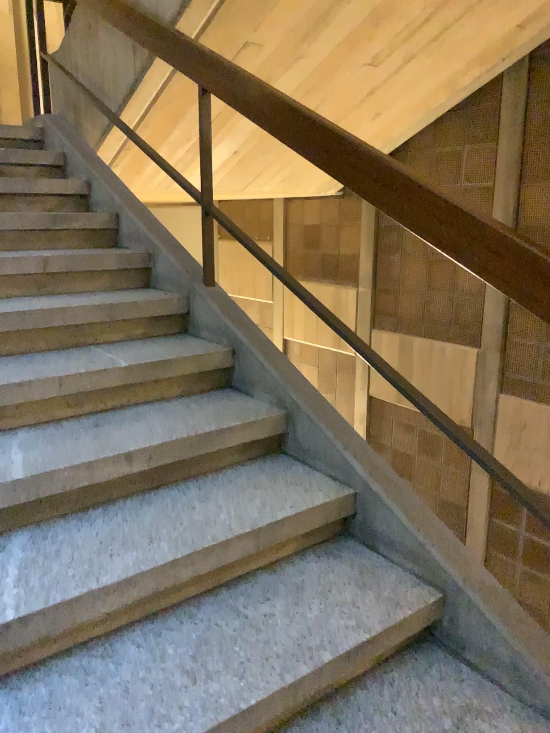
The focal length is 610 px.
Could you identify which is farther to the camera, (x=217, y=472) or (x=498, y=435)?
(x=498, y=435)

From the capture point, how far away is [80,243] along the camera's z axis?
8.96 ft

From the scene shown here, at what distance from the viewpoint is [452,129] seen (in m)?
4.22

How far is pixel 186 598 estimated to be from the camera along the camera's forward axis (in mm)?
1483

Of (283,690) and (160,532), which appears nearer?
(283,690)

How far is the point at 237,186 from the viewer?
4137 millimetres

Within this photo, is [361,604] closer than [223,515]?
Yes

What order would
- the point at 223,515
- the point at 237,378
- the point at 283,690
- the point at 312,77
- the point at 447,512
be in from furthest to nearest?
the point at 447,512 → the point at 312,77 → the point at 237,378 → the point at 223,515 → the point at 283,690

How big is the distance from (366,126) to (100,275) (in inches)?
88.7

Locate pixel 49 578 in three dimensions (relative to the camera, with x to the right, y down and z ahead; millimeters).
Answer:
(-490, 479, 1328)

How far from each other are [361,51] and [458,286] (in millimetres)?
1828

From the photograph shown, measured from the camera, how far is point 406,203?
1.52 metres

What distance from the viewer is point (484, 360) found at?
418cm

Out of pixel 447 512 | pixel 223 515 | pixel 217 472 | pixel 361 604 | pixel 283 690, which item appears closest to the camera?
pixel 283 690

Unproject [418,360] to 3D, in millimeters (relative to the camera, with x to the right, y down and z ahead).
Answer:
(1125, 18, 4750)

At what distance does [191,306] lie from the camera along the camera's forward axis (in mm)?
2365

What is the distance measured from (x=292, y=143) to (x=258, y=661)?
1388mm

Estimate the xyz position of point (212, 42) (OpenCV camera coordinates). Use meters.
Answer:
(-0.29, -1.48, 2.86)

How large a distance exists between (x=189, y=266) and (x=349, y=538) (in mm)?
1231

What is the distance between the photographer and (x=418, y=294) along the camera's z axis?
15.3ft

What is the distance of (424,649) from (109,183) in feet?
7.92

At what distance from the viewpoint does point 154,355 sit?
2.09 m

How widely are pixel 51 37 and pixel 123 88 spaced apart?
2.42 ft
